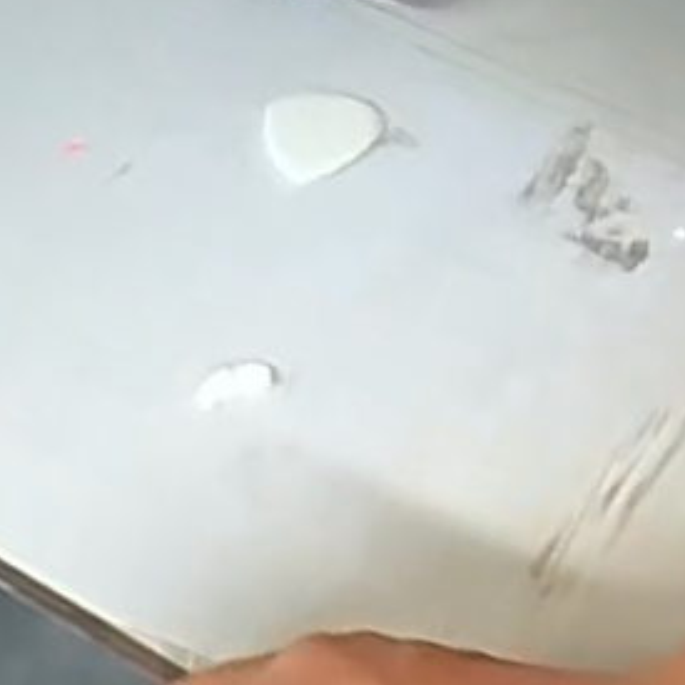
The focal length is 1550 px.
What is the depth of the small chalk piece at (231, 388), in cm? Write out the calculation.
Endpoints: (193, 395), (280, 377)
True size ≈ 2.7 cm
Size in pixels = √((280 − 193)² + (395 − 377)²) = 89 px
Depth = focal length × true size ÷ size in pixels = 1550 × 2.7 ÷ 89 = 47.0 cm
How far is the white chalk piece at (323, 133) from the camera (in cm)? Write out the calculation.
Endpoints: (260, 130), (385, 130)
True size ≈ 4.4 cm
Size in pixels = 385 − 260 = 125 px
Depth = focal length × true size ÷ size in pixels = 1550 × 4.4 ÷ 125 = 54.6 cm
